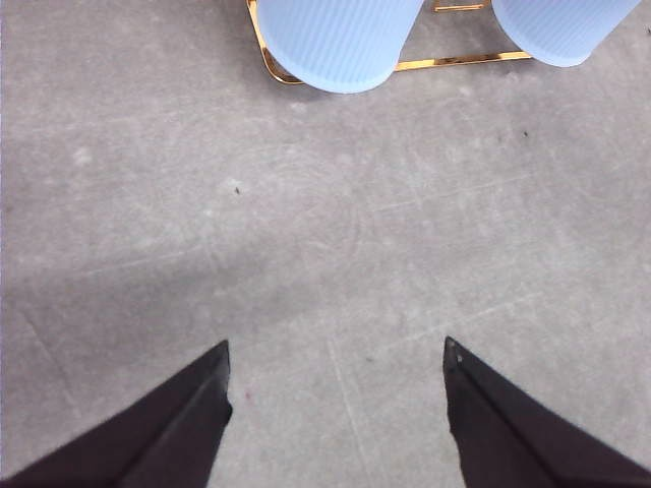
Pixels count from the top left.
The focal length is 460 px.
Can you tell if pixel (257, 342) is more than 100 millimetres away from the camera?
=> Yes.
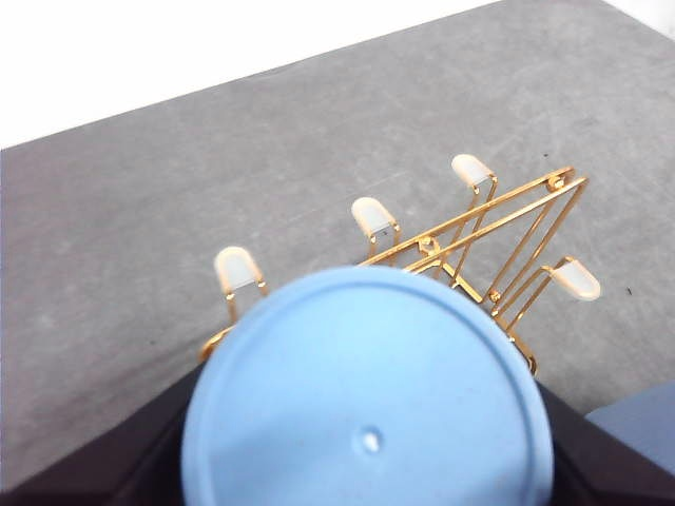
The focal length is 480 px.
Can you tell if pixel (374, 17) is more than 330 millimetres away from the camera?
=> Yes.
